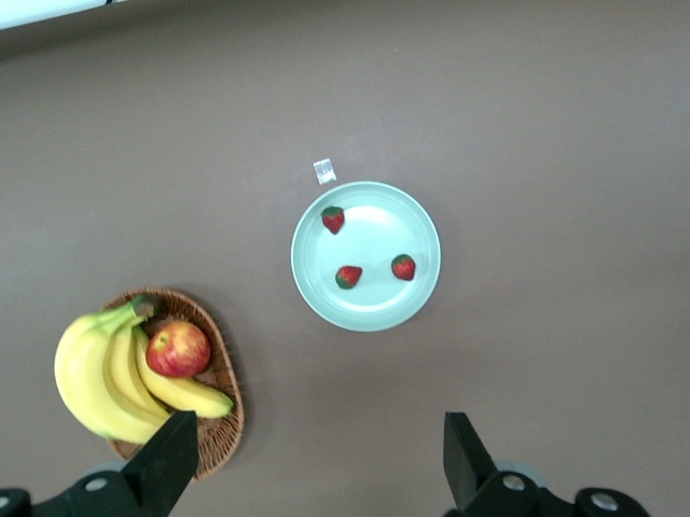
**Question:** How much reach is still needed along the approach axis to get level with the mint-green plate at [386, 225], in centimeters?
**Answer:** 41.2 cm

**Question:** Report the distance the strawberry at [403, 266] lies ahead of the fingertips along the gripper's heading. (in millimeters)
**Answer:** 382 mm

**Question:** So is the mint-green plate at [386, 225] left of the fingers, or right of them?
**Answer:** Right

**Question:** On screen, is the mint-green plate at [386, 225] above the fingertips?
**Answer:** Yes

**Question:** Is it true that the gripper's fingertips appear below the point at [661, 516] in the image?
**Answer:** No

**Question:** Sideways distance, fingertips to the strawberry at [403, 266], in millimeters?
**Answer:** 81 mm to the right

